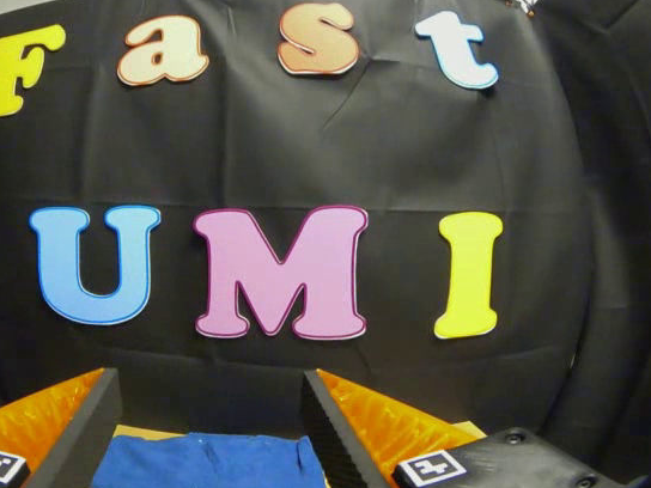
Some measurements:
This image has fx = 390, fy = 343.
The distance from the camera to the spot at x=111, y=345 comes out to 74 centimeters.
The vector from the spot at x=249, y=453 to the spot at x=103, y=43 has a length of 119 centimeters.
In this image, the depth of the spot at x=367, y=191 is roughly 81 centimeters.
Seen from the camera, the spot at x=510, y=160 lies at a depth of 87 centimeters.
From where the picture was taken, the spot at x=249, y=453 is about 71 centimeters away.
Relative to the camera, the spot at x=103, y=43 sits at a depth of 74 centimeters.
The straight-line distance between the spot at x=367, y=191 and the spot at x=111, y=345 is 68 centimeters.
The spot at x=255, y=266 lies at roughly 76 centimeters from the camera.
